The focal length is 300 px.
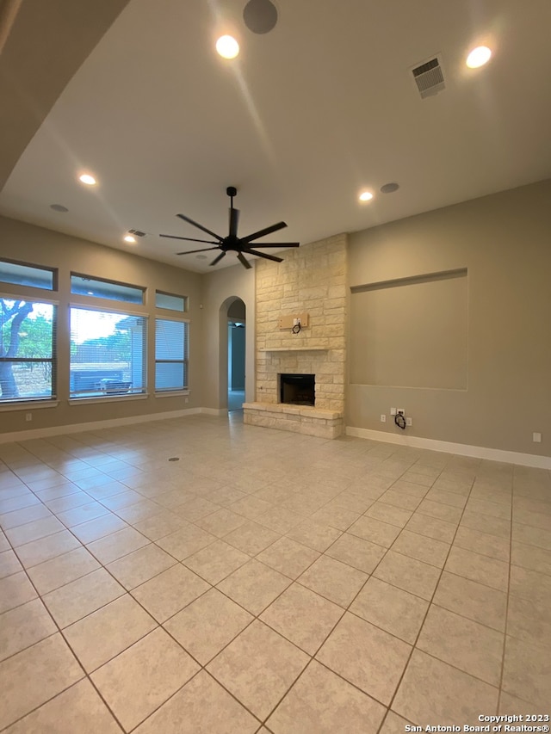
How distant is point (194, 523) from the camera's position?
7.84ft

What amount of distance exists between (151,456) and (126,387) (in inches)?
108

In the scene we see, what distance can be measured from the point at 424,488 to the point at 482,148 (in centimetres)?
360

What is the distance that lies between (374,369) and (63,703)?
487cm

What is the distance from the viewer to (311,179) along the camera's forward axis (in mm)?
3686

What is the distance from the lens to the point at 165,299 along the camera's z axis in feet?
23.2

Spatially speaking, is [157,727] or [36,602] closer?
[157,727]

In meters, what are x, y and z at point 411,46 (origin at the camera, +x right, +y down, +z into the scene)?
(0.98, -2.30, 2.15)

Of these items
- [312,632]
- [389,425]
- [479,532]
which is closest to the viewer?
[312,632]

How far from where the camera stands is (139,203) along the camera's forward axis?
4289 mm

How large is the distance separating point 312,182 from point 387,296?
7.18 ft

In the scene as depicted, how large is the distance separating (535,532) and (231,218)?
409 cm

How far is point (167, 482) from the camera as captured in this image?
321 centimetres

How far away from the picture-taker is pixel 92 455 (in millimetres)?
4145

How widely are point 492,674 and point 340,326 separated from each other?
14.8ft

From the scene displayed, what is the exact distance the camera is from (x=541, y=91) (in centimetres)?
250

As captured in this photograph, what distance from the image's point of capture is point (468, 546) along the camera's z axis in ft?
6.91

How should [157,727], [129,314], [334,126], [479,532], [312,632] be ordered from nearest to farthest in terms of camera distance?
[157,727] < [312,632] < [479,532] < [334,126] < [129,314]

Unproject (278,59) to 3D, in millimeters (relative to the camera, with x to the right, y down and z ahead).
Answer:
(22, -2294, 2236)

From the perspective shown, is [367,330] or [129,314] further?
[129,314]

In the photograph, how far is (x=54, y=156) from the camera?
3.26m

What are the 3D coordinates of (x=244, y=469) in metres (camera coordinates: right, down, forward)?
(-0.38, 1.23, 3.59)

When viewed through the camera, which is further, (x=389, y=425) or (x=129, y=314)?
(x=129, y=314)
